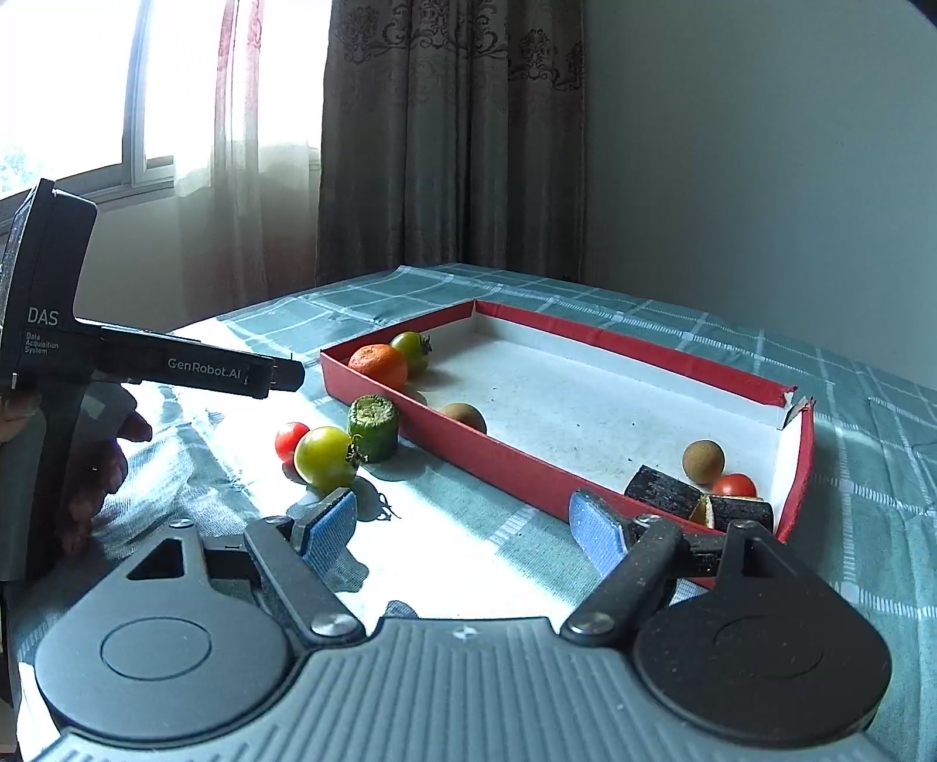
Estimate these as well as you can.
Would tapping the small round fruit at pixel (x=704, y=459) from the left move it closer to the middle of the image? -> no
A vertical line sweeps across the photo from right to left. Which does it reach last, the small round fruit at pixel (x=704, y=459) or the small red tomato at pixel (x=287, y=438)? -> the small red tomato
